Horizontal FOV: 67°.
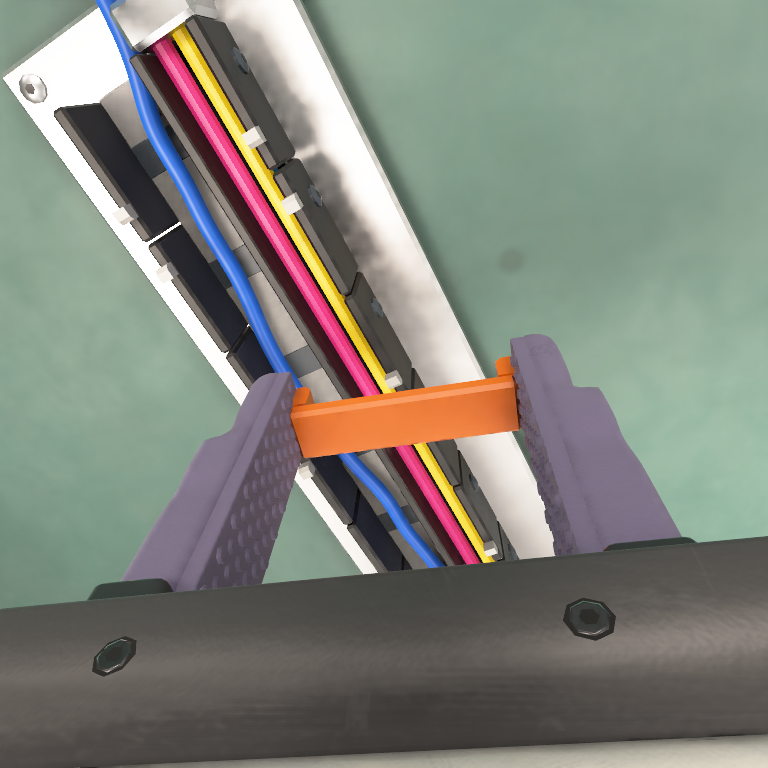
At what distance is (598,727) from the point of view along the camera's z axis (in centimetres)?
4.7

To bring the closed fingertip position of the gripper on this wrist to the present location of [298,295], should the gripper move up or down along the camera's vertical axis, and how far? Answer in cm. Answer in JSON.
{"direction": "up", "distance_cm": 2.9}

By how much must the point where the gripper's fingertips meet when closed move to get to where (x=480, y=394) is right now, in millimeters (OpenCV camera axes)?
(18, 2, -16)

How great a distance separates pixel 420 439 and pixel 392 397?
13mm

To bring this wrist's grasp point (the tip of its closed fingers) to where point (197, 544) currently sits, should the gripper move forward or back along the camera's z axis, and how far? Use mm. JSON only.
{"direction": "back", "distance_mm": 55}

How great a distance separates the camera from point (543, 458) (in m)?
0.10

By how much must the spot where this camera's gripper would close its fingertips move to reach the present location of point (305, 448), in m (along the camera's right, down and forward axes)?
(-0.025, 0.016, -0.006)

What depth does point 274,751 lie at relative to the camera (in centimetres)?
5.1

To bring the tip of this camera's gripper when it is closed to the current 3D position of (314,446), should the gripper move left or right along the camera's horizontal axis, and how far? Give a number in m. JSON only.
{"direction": "left", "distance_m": 0.023}

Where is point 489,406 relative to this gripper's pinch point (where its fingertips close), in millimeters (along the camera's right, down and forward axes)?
(20, 5, -15)

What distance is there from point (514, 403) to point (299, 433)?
0.05 meters

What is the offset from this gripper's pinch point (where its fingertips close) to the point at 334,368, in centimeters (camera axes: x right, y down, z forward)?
(-2.2, -0.6, 3.5)

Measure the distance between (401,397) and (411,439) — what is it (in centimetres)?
1.2

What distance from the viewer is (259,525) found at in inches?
4.53

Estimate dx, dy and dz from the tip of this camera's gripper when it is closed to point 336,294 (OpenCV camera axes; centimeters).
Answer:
(-2.0, -2.9, 2.9)

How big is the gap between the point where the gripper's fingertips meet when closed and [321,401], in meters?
0.07

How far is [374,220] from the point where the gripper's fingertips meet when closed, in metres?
0.06

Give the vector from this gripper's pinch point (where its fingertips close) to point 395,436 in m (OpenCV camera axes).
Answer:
(-0.002, 0.012, -0.009)

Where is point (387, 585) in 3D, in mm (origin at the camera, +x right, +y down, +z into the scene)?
(0, 23, 64)

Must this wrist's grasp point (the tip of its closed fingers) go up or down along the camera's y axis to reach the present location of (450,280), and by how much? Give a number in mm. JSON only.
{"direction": "up", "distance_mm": 37}
